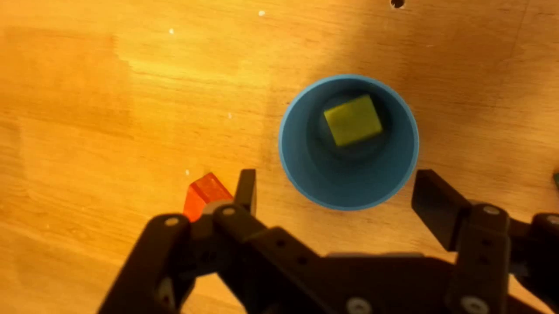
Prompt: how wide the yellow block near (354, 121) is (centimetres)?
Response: I'd put it at 3.7 centimetres.

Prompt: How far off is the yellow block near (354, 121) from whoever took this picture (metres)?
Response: Its depth is about 0.243 metres.

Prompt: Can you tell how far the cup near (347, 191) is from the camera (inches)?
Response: Approximately 8.4 inches.

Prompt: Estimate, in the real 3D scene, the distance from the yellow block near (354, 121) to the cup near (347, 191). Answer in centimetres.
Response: roughly 6.0 centimetres

